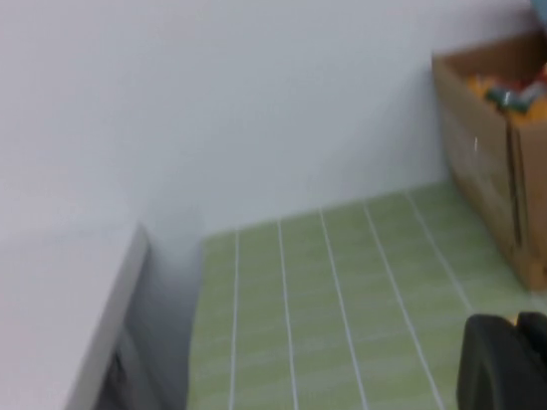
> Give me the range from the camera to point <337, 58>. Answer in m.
0.565 meters
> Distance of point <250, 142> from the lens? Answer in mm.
606 millimeters
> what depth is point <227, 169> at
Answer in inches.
24.4 inches
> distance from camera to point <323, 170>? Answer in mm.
624 millimeters
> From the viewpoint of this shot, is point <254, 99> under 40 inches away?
yep
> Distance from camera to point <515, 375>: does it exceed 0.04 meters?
yep
